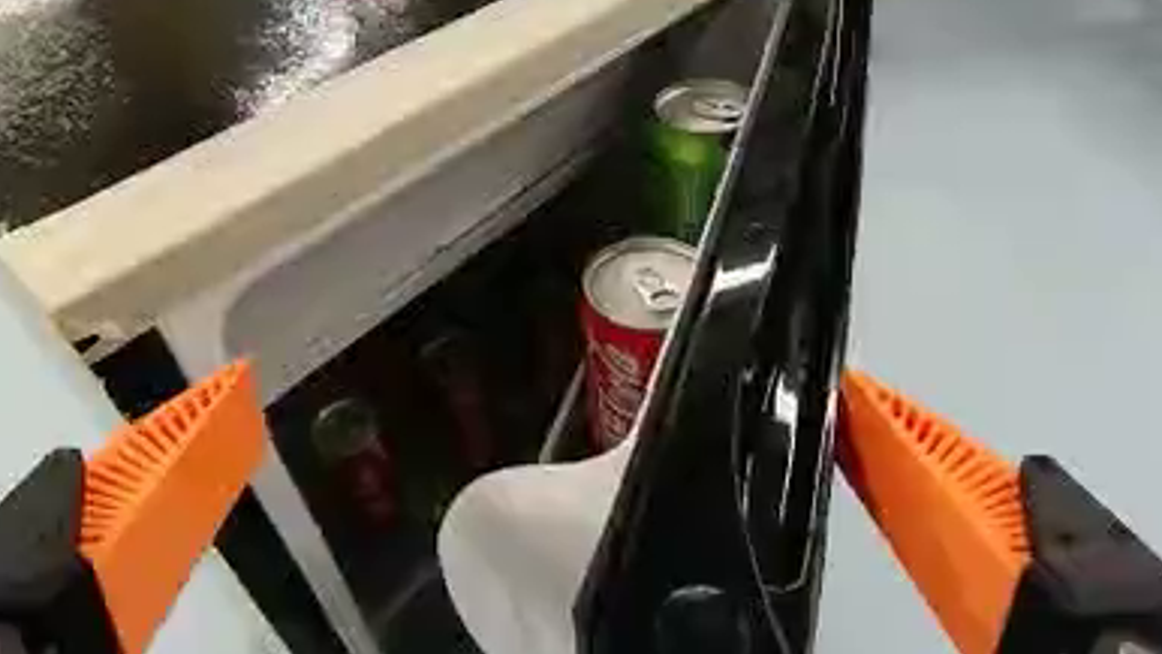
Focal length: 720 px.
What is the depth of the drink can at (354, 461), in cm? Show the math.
Real span ≈ 9.2 cm
Endpoints: (335, 403), (376, 526)
Span in the image = √((376 − 335)² + (526 − 403)²) = 130 px
Depth = focal length × real span / span in the image = 720 × 9.2 / 130 = 51.0 cm
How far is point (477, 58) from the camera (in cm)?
28.4
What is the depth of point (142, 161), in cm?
24.3
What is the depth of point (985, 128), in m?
1.701
